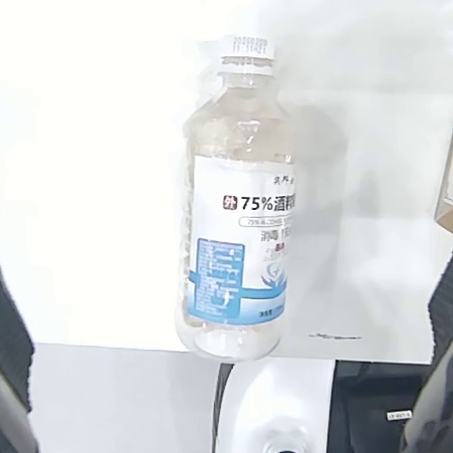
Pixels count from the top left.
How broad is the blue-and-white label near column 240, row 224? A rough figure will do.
around 5cm
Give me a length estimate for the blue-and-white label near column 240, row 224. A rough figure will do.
around 9cm
